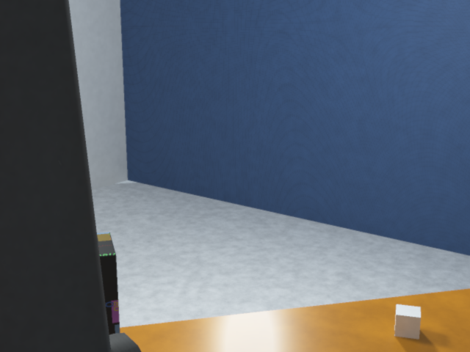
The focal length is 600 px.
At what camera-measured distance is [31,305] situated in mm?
319

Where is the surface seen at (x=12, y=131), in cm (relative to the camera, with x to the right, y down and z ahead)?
(-11.5, -2.3, 31.0)

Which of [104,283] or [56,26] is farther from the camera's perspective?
[104,283]

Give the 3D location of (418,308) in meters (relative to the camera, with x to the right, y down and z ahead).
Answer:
(0.250, 0.181, 0.819)

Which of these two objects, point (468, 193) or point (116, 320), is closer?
point (116, 320)

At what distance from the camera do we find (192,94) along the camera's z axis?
15.160ft

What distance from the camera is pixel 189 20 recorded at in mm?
4499

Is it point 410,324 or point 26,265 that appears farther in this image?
point 410,324

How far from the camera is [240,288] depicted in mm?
3100

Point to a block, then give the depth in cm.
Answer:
[407, 321], 79.9 cm

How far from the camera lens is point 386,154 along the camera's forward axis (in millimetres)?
3744

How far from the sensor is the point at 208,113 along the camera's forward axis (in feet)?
14.957

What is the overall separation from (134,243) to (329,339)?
9.965ft

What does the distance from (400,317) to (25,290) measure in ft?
1.968

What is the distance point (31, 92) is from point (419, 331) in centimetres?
65.0

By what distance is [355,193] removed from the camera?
392.9 cm

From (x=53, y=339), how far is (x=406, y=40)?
3506 millimetres

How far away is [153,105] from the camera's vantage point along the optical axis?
4.904 m
